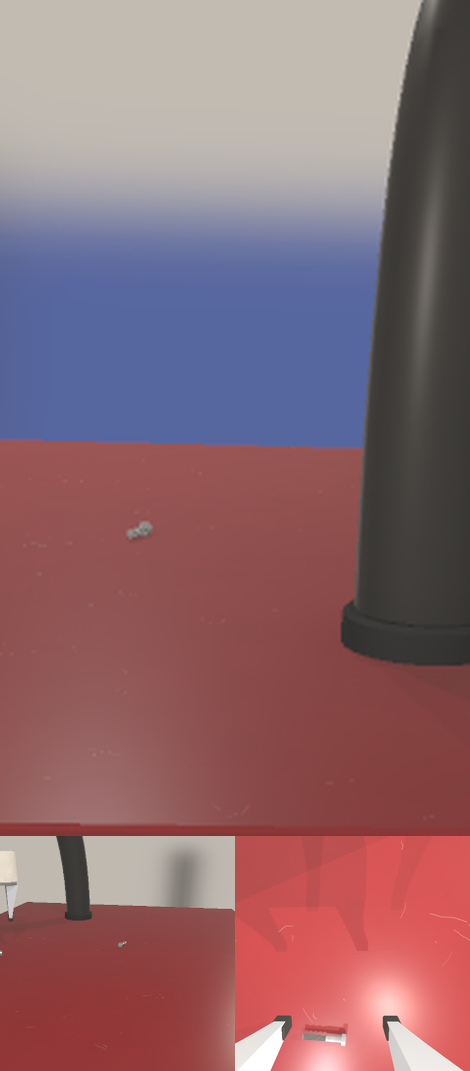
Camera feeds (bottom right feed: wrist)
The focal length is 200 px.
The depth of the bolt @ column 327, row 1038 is 19 centimetres.
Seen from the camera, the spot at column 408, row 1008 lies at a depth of 19 centimetres.
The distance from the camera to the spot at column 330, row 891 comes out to 17 centimetres.
